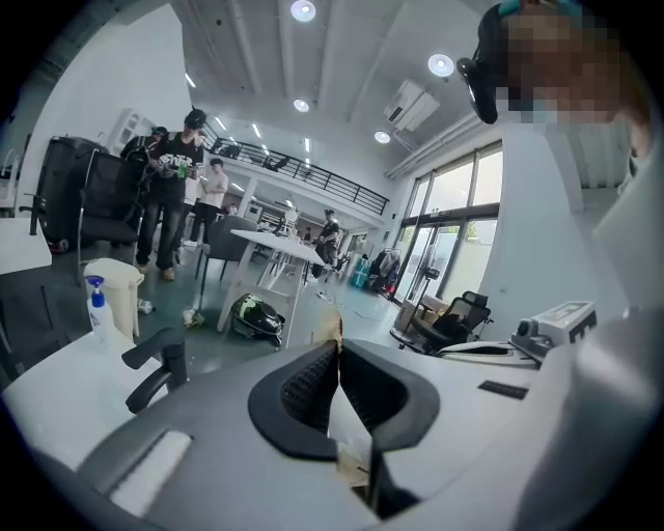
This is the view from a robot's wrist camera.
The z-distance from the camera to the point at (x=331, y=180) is 5.28 metres.
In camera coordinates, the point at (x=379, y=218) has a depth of 5.61 metres.
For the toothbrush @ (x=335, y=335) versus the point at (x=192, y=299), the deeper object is the point at (x=192, y=299).
